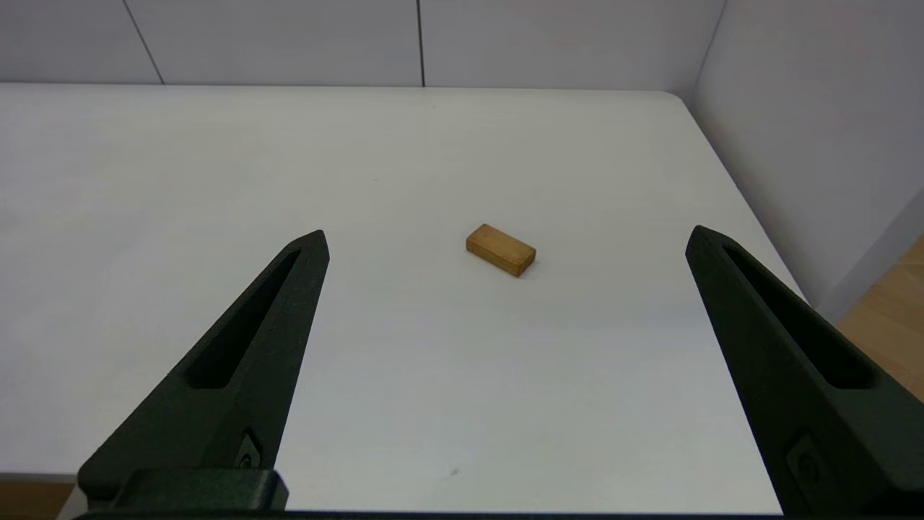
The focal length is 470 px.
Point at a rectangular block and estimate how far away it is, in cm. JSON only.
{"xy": [500, 250], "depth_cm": 42.4}
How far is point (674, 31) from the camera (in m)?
0.65
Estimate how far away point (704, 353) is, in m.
0.36
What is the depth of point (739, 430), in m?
0.32
